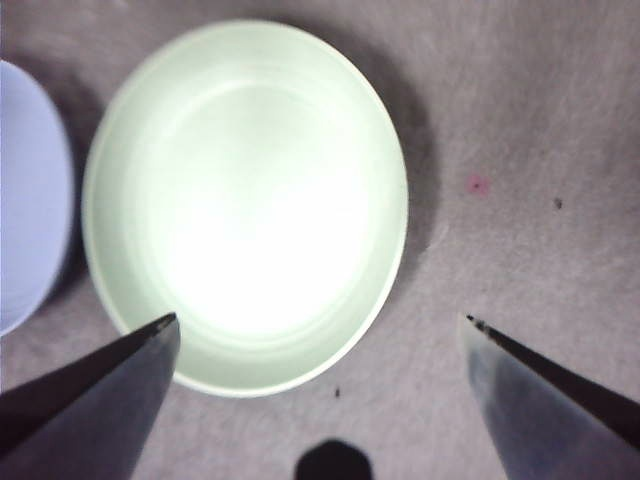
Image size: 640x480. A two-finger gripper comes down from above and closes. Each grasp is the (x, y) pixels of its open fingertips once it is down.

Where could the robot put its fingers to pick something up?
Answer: [[241, 66], [243, 14]]

